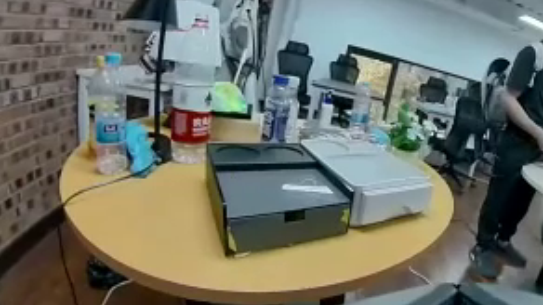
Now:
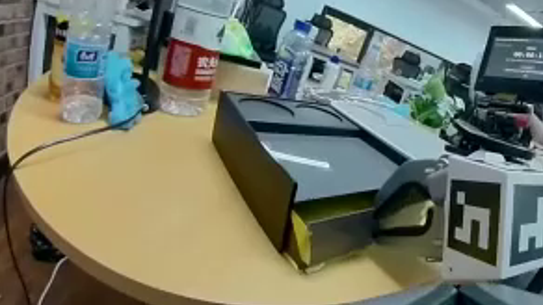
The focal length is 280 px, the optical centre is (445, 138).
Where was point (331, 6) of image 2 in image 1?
[355, 45]
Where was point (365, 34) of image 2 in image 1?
[391, 66]
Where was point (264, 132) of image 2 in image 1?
[236, 172]
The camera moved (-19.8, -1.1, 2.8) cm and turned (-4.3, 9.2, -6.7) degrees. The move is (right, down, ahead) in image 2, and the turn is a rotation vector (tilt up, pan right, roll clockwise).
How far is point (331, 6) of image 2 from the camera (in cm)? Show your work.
In image 1: (355, 45)
Lens distortion: too large to triangulate
Depth by eye ~ 372.7 cm
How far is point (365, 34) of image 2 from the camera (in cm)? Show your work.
In image 1: (391, 66)
Lens distortion: too large to triangulate
Depth by eye ~ 410.0 cm
